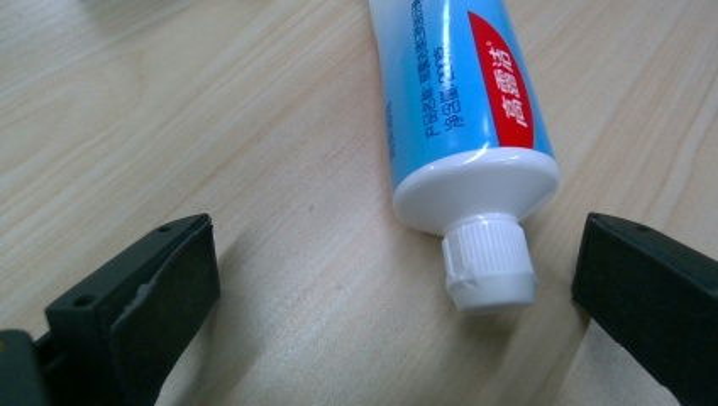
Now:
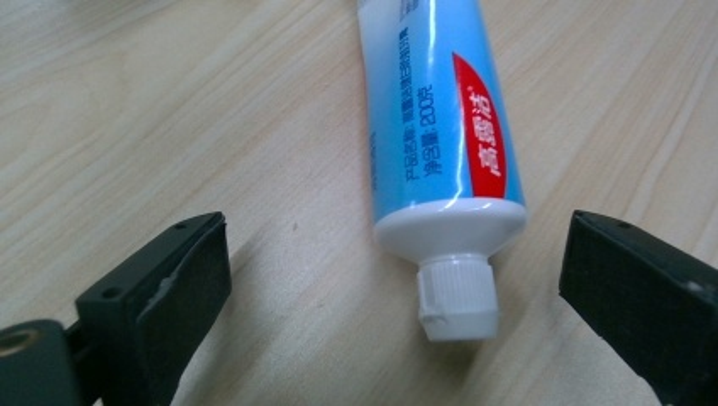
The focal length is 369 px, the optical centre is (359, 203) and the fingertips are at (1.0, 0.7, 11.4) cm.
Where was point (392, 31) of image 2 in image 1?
[404, 3]
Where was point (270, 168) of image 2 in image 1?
[284, 152]
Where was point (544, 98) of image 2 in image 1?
[565, 76]
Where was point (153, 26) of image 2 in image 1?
[170, 27]
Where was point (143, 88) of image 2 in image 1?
[160, 83]
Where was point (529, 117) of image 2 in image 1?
[550, 92]
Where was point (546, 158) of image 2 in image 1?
[571, 132]
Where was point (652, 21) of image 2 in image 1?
out of view
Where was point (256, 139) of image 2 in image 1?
[271, 125]
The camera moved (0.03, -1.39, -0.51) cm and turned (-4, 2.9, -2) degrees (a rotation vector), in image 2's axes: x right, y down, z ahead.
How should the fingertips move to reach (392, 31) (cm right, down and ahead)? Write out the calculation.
Match in image 1: (404, 3)
Lens distortion: small
With the camera's turn undone = (404, 3) rotated by (4, -2.9, 2) degrees = (394, -29)
Disparity in y = -29 − 31 = -60 px
Pixels from centre = -29 − 203 = -232 px
Depth = (focal length × move down − pixels from centre × move ahead) / disparity = (369 × (-1.39) − (-232) × (-0.51)) / (-60) = (-512.91 − 118.32) / (-60) = -631.23 / (-60) = 10.5 cm
Right of the camera = (x − centre x) × depth / focal length = (392 − 359) × 10.5 / 369 = 0.9 cm
Down from the camera = (y − centre y) × depth / focal length = (31 − 203) × 10.5 / 369 = -4.9 cm
From the fingertips = (right, down, depth) − fingertips = (0.9, -4.9, 10.5) − (1.0, 0.7, 11.4) = (-0.1, -5.6, -0.9) cm
Between the fingers? no
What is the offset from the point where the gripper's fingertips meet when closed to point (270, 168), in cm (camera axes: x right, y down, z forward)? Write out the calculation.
Match in image 1: (284, 152)
Lens distortion: small
With the camera's turn undone = (284, 152) rotated by (4, -2.9, 2) degrees = (266, 122)
Disparity in y = 122 − 168 = -46 px
Pixels from centre = 122 − 203 = -81 px
Depth = (focal length × move down − pixels from centre × move ahead) / disparity = (369 × (-1.39) − (-81) × (-0.51)) / (-46) = (-512.91 − 41.31) / (-46) = -554.22 / (-46) = 12.0 cm
Right of the camera = (x − centre x) × depth / focal length = (270 − 359) × 12.0 / 369 = -2.9 cm
Down from the camera = (y − centre y) × depth / focal length = (168 − 203) × 12.0 / 369 = -1.1 cm
From the fingertips = (right, down, depth) − fingertips = (-2.9, -1.1, 12.0) − (1.0, 0.7, 11.4) = (-3.9, -1.8, 0.6) cm
Between the fingers? maybe
